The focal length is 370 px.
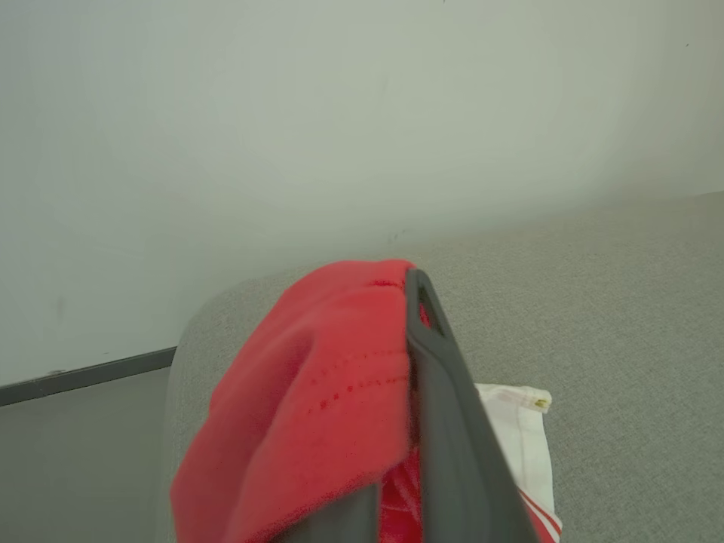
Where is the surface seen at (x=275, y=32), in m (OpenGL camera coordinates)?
(-0.096, 0.268, -0.421)

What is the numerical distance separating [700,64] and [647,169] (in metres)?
0.187

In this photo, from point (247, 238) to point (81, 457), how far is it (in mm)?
386

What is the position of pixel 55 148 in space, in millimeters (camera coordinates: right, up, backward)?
(-371, 150, -462)

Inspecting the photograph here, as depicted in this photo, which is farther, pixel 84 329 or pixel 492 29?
pixel 84 329

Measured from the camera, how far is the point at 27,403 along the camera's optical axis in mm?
590

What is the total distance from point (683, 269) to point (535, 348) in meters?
0.237

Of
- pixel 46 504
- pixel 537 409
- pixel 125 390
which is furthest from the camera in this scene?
pixel 125 390

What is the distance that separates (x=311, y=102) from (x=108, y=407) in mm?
542

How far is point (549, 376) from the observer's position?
0.953ft

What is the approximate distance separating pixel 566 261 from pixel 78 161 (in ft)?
1.952

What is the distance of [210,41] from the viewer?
1.365ft

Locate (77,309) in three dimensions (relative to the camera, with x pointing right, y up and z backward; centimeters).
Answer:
(-46.1, -6.2, -62.5)

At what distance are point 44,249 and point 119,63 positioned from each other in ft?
1.002

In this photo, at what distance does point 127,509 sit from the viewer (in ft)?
1.602

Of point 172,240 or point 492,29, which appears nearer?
point 492,29

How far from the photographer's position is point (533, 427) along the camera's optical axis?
0.838ft

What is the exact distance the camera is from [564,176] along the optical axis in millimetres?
652

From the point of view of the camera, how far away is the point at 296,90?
1.547 ft

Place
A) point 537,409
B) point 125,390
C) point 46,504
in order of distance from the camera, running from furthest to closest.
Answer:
point 125,390 → point 46,504 → point 537,409

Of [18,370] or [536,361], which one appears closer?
[536,361]

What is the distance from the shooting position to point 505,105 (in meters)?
0.537

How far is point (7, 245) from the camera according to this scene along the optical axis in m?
0.535
